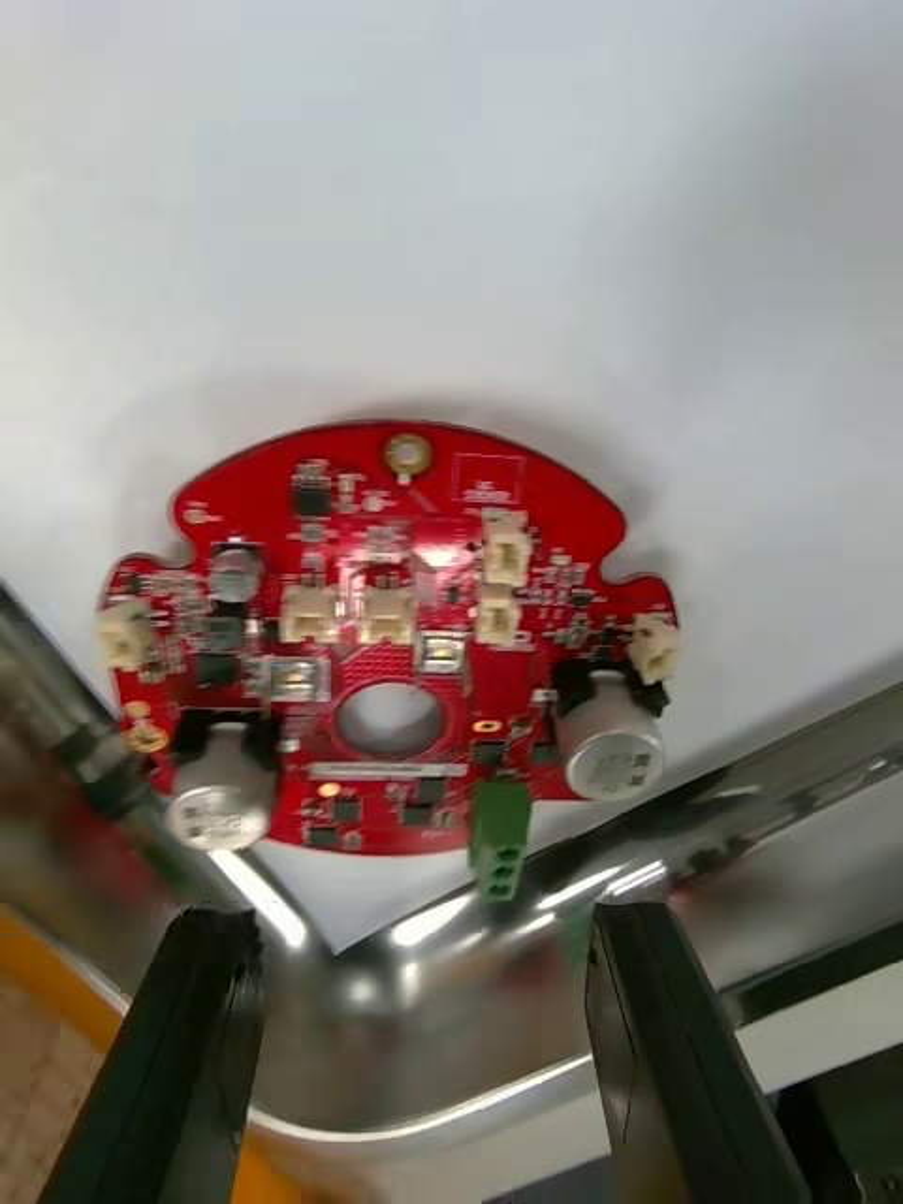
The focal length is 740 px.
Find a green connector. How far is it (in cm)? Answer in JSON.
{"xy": [499, 821], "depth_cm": 13.1}
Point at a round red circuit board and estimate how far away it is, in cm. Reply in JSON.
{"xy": [475, 574], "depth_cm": 11.0}
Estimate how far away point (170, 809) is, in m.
0.11
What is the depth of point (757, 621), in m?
0.13
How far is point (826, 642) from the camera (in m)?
0.13
